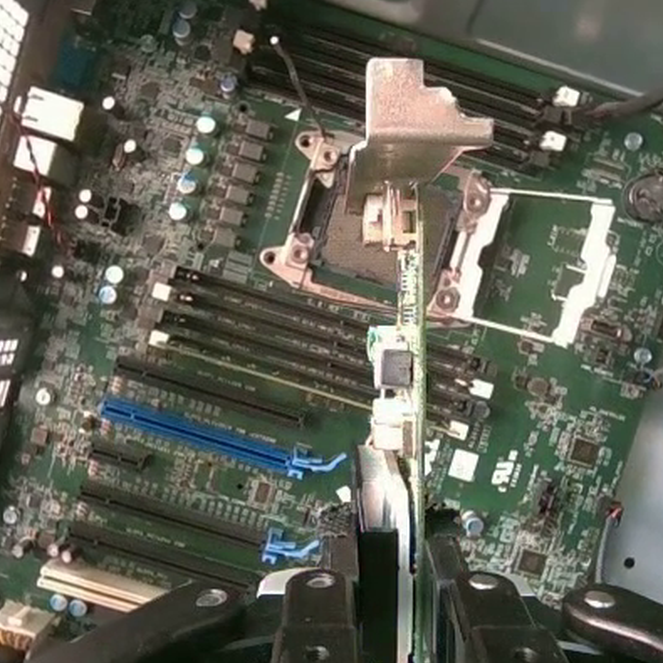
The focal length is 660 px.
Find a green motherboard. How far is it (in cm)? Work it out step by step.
Location: (526, 455)
Edges: (27, 265), (632, 440)
Span in the image = sqrt((632 - 27)**2 + (440 - 265)**2) = 630 px
Physical span ~ 29.4 cm
Depth = focal length * physical span / span in the image = 660 * 29.4 / 630 = 30.8 cm
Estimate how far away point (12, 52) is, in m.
0.26
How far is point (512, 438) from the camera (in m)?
0.31
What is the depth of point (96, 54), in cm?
30.1
